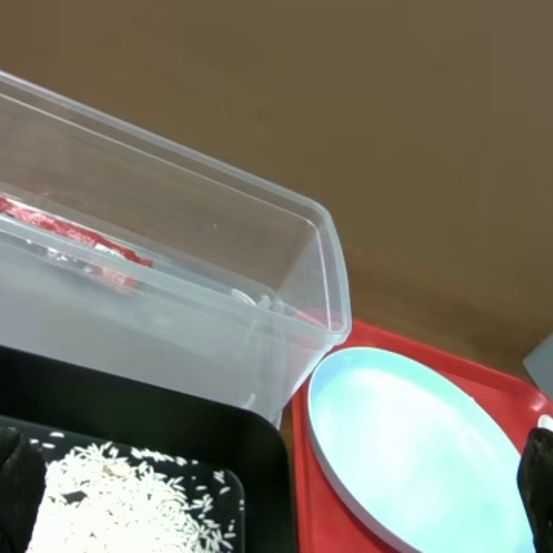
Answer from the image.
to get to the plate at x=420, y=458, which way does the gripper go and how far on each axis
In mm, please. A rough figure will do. 102 mm right / 210 mm down / 201 mm forward
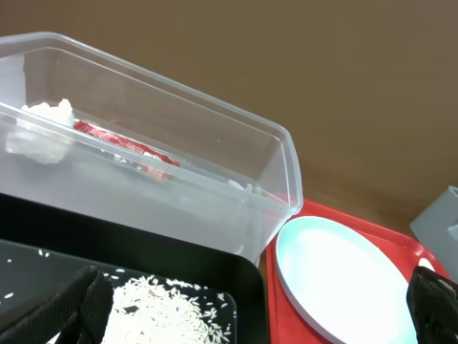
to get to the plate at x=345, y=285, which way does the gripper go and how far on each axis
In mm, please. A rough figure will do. 102 mm right / 211 mm down / 202 mm forward
